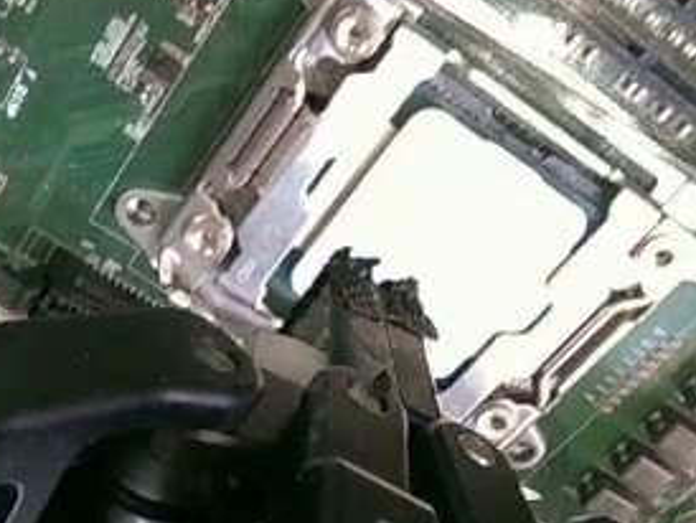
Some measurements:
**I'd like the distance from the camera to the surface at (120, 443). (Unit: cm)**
10.1 centimeters

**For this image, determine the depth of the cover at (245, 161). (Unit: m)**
0.179 meters

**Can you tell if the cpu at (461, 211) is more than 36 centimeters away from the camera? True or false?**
false

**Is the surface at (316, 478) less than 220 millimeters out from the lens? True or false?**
true

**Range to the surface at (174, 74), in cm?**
17.8 centimeters

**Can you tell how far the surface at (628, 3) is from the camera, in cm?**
17.1 centimeters

